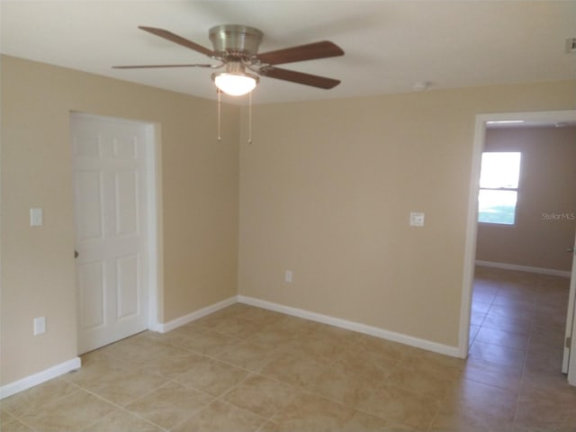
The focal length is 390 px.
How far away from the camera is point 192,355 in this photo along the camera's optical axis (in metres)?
3.45

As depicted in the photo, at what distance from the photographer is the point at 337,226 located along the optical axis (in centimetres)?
410

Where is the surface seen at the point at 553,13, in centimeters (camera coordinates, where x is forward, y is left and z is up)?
(177, -121, 92)

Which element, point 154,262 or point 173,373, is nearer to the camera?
point 173,373

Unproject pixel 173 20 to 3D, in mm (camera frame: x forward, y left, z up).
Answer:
(1948, 576, 982)

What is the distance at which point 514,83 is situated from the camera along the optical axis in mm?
3111

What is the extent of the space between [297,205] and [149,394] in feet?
7.73

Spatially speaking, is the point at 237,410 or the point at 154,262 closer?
the point at 237,410

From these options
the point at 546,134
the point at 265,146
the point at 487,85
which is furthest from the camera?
the point at 546,134

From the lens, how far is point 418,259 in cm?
366

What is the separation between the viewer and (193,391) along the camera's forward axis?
9.46 ft

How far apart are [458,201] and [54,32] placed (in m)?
3.20

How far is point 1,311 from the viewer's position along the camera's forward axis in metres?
2.68

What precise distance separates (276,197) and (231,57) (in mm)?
2598

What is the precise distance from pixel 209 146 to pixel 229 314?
6.28 feet

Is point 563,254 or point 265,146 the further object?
point 563,254

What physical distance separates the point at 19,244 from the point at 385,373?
2.95 m

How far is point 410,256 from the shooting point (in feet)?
12.1

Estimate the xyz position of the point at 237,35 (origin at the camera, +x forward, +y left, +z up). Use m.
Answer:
(1.94, 0.25, 0.90)

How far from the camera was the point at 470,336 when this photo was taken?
4004mm

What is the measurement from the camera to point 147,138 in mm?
3738

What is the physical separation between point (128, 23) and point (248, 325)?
10.1ft

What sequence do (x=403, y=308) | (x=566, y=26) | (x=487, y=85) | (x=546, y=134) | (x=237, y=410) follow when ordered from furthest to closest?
(x=546, y=134)
(x=403, y=308)
(x=487, y=85)
(x=237, y=410)
(x=566, y=26)
